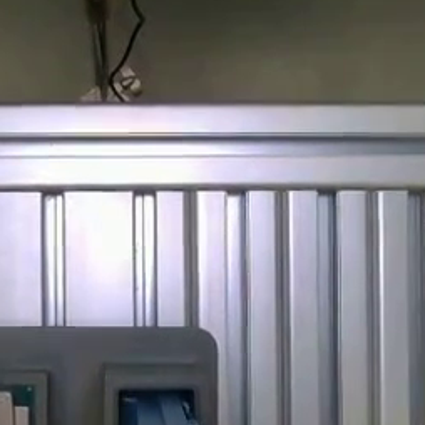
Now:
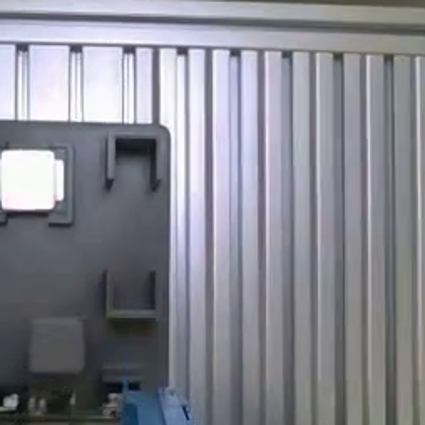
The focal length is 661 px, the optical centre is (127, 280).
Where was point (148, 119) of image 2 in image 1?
[178, 317]
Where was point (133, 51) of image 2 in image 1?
[149, 193]
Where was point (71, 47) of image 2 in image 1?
[43, 192]
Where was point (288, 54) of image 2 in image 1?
[417, 191]
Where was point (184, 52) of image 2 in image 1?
[240, 194]
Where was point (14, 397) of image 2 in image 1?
out of view
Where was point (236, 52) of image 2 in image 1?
[328, 190]
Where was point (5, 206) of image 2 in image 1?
out of view
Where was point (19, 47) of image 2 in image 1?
out of view
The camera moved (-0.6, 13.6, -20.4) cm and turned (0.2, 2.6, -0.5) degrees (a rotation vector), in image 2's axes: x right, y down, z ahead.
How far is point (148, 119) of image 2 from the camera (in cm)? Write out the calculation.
Same point in image 1: (178, 317)
Lens distortion: small
Corrected for the turn = (178, 317) rotated by (-0.2, -2.6, 0.5) degrees = (148, 320)
Disparity in y = 320 - 119 = 201 px
Pixels from centre = 320 - 280 = 40 px
Depth = (focal length * move down - pixels from centre * move ahead) / disparity = (661 * 13.6 - 40 * (-20.4)) / 201 = (8989.6 - (-816)) / 201 = 9805.6 / 201 = 48.8 cm
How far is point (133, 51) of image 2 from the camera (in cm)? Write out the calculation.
Same point in image 1: (149, 193)
Lens distortion: small
Corrected for the turn = (149, 193) rotated by (-0.2, -2.6, 0.5) degrees = (120, 195)
Disparity in y = 195 - 51 = 144 px
Pixels from centre = 195 - 280 = -85 px
Depth = (focal length * move down - pixels from centre * move ahead) / disparity = (661 * 13.6 - (-85) * (-20.4)) / 144 = (8989.6 - 1734) / 144 = 7255.6 / 144 = 50.4 cm
